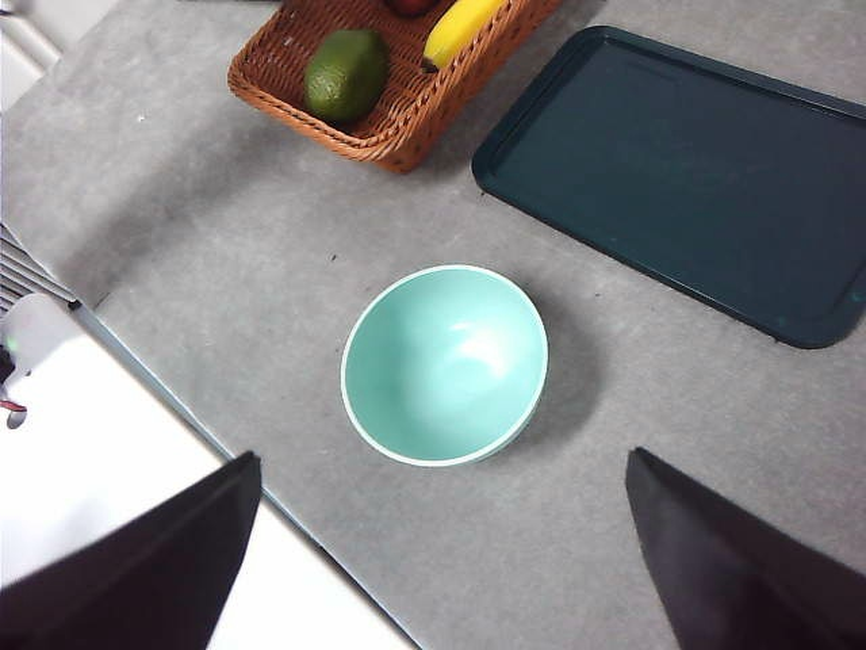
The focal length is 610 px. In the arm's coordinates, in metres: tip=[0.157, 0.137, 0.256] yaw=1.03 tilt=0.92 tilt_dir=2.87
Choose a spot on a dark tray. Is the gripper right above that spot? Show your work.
Dark tray: pixel (677, 178)
Spot straight below the gripper: (586, 588)
Error right in the picture ≈ 0.085 m
Error up in the picture ≈ 0.246 m
Picture right, in the arm's axes = (cos(yaw), sin(yaw)) = (cos(1.03), sin(1.03)) = (0.515, 0.857)
Picture up, in the arm's axes = (-sin(yaw), cos(yaw)) = (-0.857, 0.515)
Move = error right × picture right + error up × picture up = 0.085 × (0.515, 0.857) + 0.246 × (-0.857, 0.515) = (-0.167, 0.200) m
New position = tip + move = (0.157, 0.137) + (-0.167, 0.200) = (-0.010, 0.337) m
Distance to move = √((-0.167)² + 0.200²) = 0.261 m
Lined up (within 0.02 m)? 0.261 ≥ 0.02, so no
